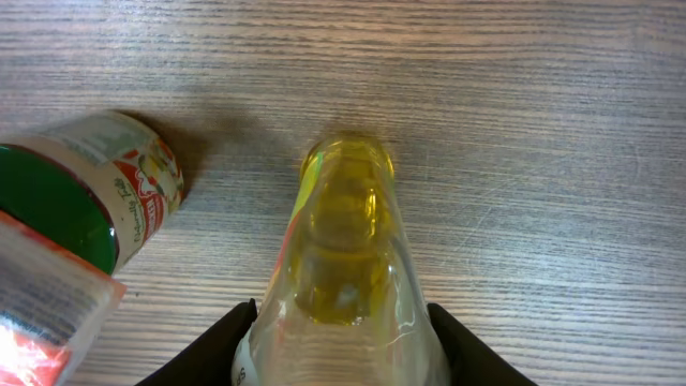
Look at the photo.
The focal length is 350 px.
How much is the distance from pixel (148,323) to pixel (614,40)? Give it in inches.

11.9 inches.

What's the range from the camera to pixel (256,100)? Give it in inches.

6.6 inches.

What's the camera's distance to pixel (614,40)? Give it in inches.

5.8 inches.

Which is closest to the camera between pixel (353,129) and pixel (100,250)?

Pixel (100,250).

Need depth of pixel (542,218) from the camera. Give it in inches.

7.3 inches.

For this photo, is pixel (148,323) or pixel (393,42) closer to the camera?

Pixel (393,42).

